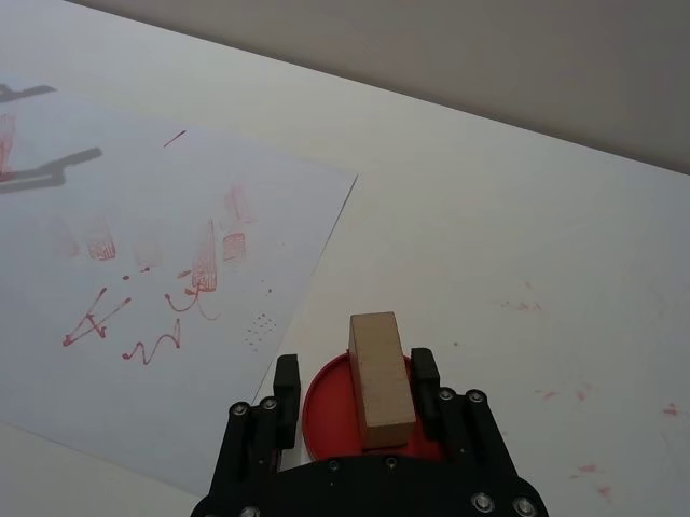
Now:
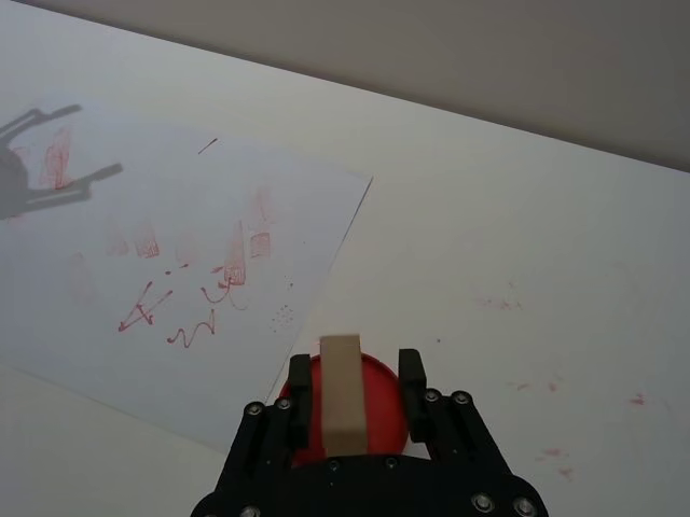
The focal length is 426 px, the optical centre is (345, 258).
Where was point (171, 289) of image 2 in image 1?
[130, 296]
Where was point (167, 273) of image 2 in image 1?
[125, 278]
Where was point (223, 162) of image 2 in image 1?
[192, 155]
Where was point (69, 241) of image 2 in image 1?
[6, 242]
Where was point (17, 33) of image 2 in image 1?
out of view
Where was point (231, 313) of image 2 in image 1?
[200, 323]
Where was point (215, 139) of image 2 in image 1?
[183, 131]
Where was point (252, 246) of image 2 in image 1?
[226, 246]
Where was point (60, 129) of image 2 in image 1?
[3, 118]
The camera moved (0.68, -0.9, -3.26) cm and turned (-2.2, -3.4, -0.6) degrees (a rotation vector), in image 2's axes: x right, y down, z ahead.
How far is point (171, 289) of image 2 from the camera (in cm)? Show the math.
In image 1: (130, 296)
Lens distortion: small
With the camera's turn undone = (130, 296) rotated by (2.2, 3.4, 0.6) degrees = (161, 277)
Parallax in y = 277 - 289 = -12 px
Pixels from centre = 277 - 258 = 19 px
Depth = (focal length × move down - pixels from centre × move ahead) / parallax = (426 × (-0.9) - 19 × (-3.26)) / (-12) = (-383.4 - (-61.94)) / (-12) = -321.46 / (-12) = 26.8 cm
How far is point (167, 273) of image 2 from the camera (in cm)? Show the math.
In image 1: (125, 278)
Lens distortion: small
With the camera's turn undone = (125, 278) rotated by (2.2, 3.4, 0.6) degrees = (156, 259)
Parallax in y = 259 - 273 = -14 px
Pixels from centre = 259 - 258 = 1 px
Depth = (focal length × move down - pixels from centre × move ahead) / parallax = (426 × (-0.9) - 1 × (-3.26)) / (-14) = (-383.4 - (-3.26)) / (-14) = -380.14 / (-14) = 27.2 cm
